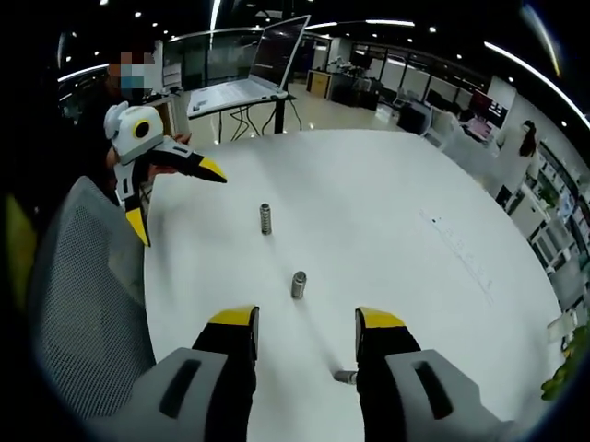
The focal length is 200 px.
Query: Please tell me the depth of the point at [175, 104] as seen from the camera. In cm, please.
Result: 134.0 cm
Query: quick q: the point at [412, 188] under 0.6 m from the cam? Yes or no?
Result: Yes
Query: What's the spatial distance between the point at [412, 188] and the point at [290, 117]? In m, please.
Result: 3.111 m
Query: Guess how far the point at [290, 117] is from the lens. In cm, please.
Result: 299.3 cm
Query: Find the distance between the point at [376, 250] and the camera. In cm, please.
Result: 31.5 cm
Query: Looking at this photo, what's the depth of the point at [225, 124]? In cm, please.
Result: 261.5 cm
